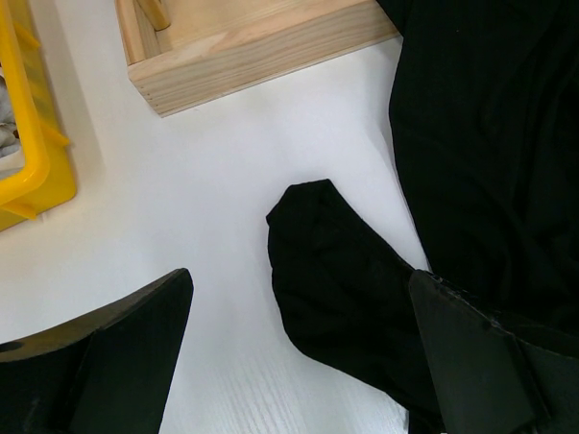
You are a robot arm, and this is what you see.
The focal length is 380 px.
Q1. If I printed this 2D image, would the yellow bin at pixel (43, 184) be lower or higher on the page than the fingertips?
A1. Higher.

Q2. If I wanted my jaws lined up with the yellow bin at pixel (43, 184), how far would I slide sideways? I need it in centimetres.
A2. Left 21.0 centimetres.

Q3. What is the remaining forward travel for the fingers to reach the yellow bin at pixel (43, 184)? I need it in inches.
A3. 5.4 inches.

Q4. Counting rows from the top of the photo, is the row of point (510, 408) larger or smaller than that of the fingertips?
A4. Larger.

